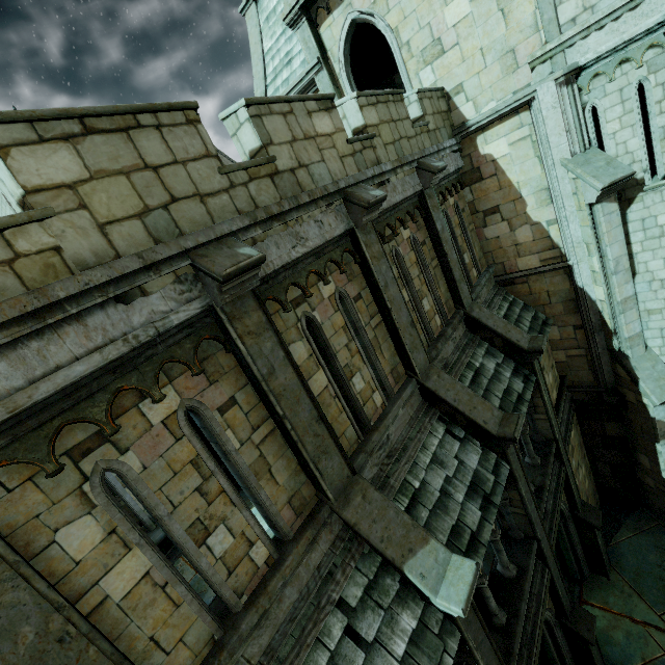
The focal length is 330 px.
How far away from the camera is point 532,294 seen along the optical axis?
1132cm

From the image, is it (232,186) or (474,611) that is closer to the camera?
(232,186)

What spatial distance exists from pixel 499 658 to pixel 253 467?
17.5 feet

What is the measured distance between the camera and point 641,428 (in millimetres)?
10742

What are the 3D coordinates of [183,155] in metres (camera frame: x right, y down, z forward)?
(-1.79, -2.12, 3.98)

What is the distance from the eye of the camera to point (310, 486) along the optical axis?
5.05m

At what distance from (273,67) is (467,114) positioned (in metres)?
8.05

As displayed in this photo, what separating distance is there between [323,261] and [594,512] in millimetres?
12005

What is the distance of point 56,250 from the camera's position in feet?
10.0

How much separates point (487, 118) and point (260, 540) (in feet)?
37.4

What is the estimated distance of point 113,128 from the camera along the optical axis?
348 centimetres

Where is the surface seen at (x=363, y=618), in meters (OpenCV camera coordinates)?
(0.43, 4.03, 4.68)

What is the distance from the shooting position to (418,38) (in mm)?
9594

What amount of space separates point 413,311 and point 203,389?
5.16 metres

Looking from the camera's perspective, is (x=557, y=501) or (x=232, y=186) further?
(x=557, y=501)

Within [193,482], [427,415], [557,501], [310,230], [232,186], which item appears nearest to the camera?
[193,482]

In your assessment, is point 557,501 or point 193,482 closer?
point 193,482

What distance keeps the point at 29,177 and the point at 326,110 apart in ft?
15.6

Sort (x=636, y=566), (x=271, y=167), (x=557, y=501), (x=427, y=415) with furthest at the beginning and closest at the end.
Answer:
(x=636, y=566)
(x=557, y=501)
(x=427, y=415)
(x=271, y=167)

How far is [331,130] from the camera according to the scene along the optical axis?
6000mm

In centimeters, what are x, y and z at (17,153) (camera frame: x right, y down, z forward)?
(-276, -157, 291)

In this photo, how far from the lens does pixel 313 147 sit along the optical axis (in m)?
5.60

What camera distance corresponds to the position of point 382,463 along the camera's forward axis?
621 centimetres
